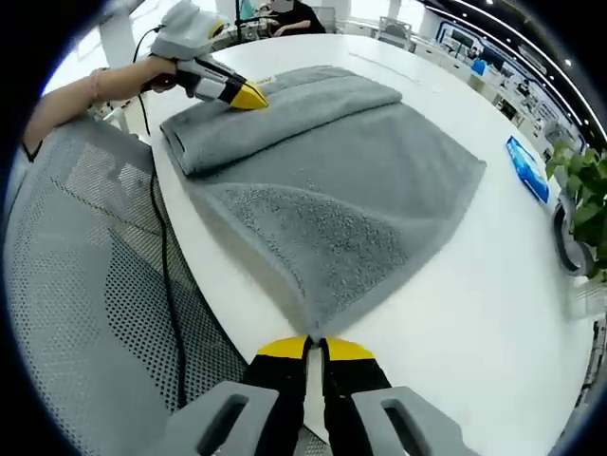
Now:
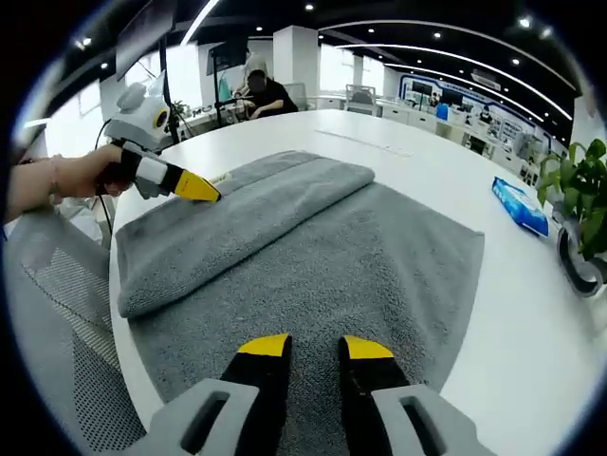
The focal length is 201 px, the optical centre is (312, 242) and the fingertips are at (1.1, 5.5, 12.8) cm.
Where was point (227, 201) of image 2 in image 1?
[274, 97]
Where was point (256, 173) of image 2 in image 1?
[301, 78]
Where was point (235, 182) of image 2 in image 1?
[281, 84]
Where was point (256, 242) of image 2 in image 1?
[308, 123]
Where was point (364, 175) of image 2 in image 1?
[393, 95]
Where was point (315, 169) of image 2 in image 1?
[352, 83]
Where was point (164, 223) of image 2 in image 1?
[212, 113]
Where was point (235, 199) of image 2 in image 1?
[283, 96]
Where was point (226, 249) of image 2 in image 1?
[282, 126]
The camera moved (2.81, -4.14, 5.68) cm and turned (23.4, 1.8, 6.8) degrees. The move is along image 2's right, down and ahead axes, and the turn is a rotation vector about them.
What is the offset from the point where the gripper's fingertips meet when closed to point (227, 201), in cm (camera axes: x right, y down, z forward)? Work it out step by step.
Same point in image 1: (274, 97)
Lens distortion: noticeable, but triangulation still works here
With the camera's turn undone = (274, 97) rotated by (-23.4, -1.8, -6.8) degrees = (264, 202)
Disparity in x = 264 - 227 = 37 px
Pixels from centre = 264 - 312 = -48 px
Depth = (focal length · move right - pixels from centre · move ahead) / disparity = (201 · 2.81 - (-48) · 5.68) / 37 = (564.81 - (-272.64)) / 37 = 837.45 / 37 = 22.6 cm
Right of the camera ≈ -10.4 cm
Down from the camera ≈ -4.9 cm
From the fingertips = (right, down, depth) - fingertips = (-10.4, -4.9, 22.6) - (1.1, 5.5, 12.8) = (-11.5, -10.4, 9.8) cm
Would closing now pinch that exact spot? no
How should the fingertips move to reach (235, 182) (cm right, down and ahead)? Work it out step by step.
Same point in image 1: (281, 84)
Lens distortion: too large to triangulate
Estimated depth ≈ 26.1 cm
Right of the camera ≈ -10.9 cm
Down from the camera ≈ -8.4 cm
From the fingertips = (right, down, depth) - fingertips = (-10.9, -8.4, 26.1) - (1.1, 5.5, 12.8) = (-12.0, -13.9, 13.3) cm
Would closing now pinch that exact spot? no
